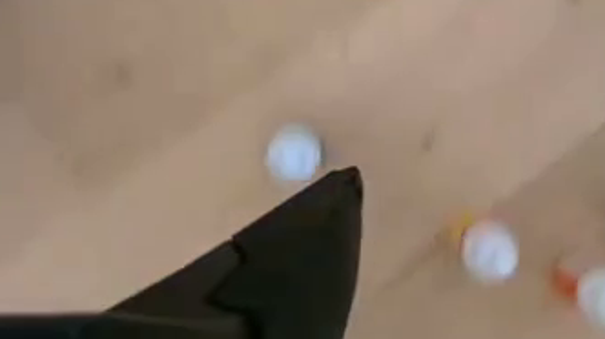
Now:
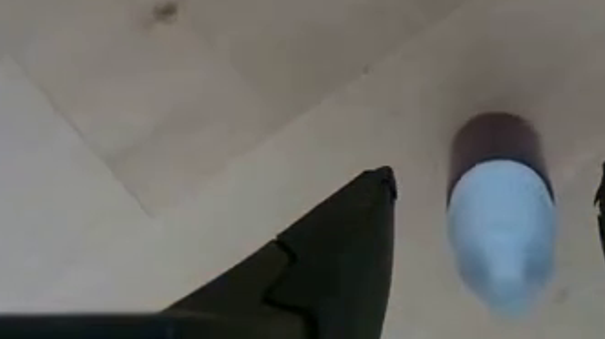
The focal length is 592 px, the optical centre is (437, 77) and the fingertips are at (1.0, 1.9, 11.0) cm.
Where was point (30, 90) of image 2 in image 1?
[22, 124]
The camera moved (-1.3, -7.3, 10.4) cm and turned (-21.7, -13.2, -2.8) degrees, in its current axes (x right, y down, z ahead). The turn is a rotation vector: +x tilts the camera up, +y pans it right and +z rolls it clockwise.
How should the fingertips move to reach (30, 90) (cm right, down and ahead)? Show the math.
Same point in image 1: (22, 124)
Lens distortion: small
With the camera's turn undone = (22, 124) rotated by (21.7, 13.2, 2.8) degrees = (191, -115)
Parallax in y = -115 − 90 = -205 px
Pixels from centre = -115 − 77 = -192 px
Depth = (focal length × move down − pixels from centre × move ahead) ÷ parallax = (592 × (-7.3) − (-192) × 10.4) ÷ (-205) = (-4321.6 − (-1996.8)) ÷ (-205) = -2324.8 ÷ (-205) = 11.3 cm
Right of the camera = (x − centre x) × depth ÷ focal length = (30 − 437) × 11.3 ÷ 592 = -7.8 cm
Down from the camera = (y − centre y) × depth ÷ focal length = (90 − 77) × 11.3 ÷ 592 = 0.2 cm
From the fingertips = (right, down, depth) − fingertips = (-7.8, 0.2, 11.3) − (1.0, 1.9, 11.0) = (-8.8, -1.7, 0.3) cm
Between the fingers? no
